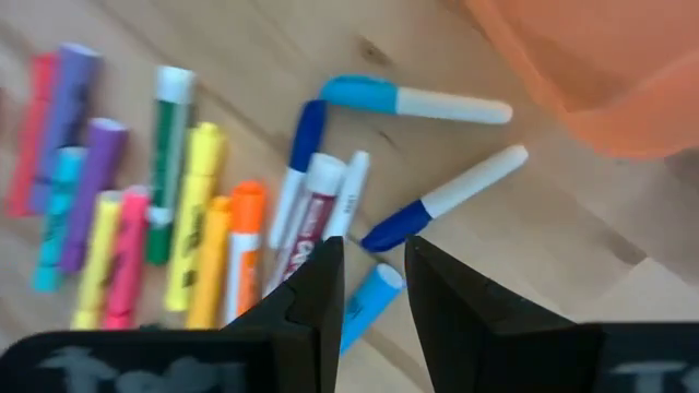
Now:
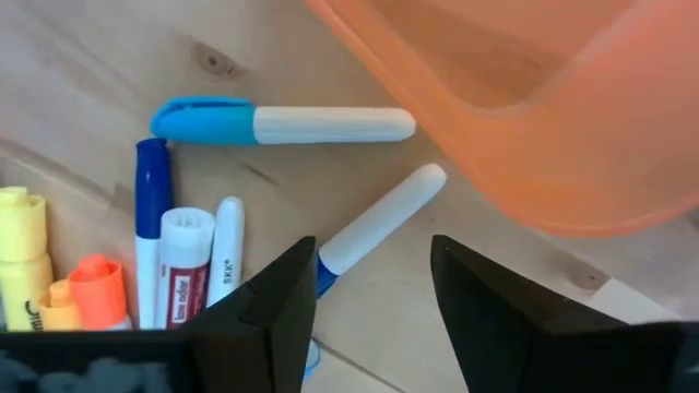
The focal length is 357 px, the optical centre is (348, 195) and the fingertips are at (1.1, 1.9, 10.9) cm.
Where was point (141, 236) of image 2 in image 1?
[293, 167]
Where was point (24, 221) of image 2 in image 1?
[209, 147]
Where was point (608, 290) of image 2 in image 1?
[644, 267]
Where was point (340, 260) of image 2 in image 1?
[436, 207]
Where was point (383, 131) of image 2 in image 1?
[489, 116]
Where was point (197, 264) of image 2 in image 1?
[329, 194]
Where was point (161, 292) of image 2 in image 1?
[298, 210]
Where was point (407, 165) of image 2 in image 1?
[501, 143]
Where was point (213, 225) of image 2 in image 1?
[344, 169]
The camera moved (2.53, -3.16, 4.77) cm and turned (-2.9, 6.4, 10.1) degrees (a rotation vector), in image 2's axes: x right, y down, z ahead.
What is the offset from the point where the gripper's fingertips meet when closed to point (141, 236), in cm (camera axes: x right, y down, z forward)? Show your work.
Match in image 1: (293, 167)
Lens distortion: small
Without the rotation = (293, 167) rotated by (2.9, -6.4, -10.1) degrees = (245, 162)
Parallax in x = 245 − 141 = 104 px
Pixels from centre = 245 − 348 = -103 px
Depth = (focal length × move right − pixels from centre × move ahead) ÷ parallax = (357 × 2.53 − (-103) × 4.77) ÷ 104 = (903.21 − (-491.31)) ÷ 104 = 1394.52 ÷ 104 = 13.4 cm
Right of the camera = (x − centre x) × depth ÷ focal length = (141 − 348) × 13.4 ÷ 357 = -7.8 cm
Down from the camera = (y − centre y) × depth ÷ focal length = (236 − 195) × 13.4 ÷ 357 = 1.5 cm
From the fingertips = (right, down, depth) − fingertips = (-7.8, 1.5, 13.4) − (1.1, 1.9, 10.9) = (-8.9, -0.4, 2.5) cm
Is that point where the fingertips would close? no
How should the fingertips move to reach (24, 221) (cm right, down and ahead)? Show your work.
Match in image 1: (209, 147)
Lens distortion: small
Without the rotation = (209, 147) rotated by (2.9, -6.4, -10.1) degrees = (151, 156)
Parallax in x = 151 − 24 = 127 px
Pixels from centre = 151 − 348 = -197 px
Depth = (focal length × move right − pixels from centre × move ahead) ÷ parallax = (357 × 2.53 − (-197) × 4.77) ÷ 127 = (903.21 − (-939.69)) ÷ 127 = 1842.9 ÷ 127 = 14.5 cm
Right of the camera = (x − centre x) × depth ÷ focal length = (24 − 348) × 14.5 ÷ 357 = -13.2 cm
Down from the camera = (y − centre y) × depth ÷ focal length = (221 − 195) × 14.5 ÷ 357 = 1.1 cm
From the fingertips = (right, down, depth) − fingertips = (-13.2, 1.1, 14.5) − (1.1, 1.9, 10.9) = (-14.3, -0.8, 3.6) cm
Is that point where the fingertips would close? no
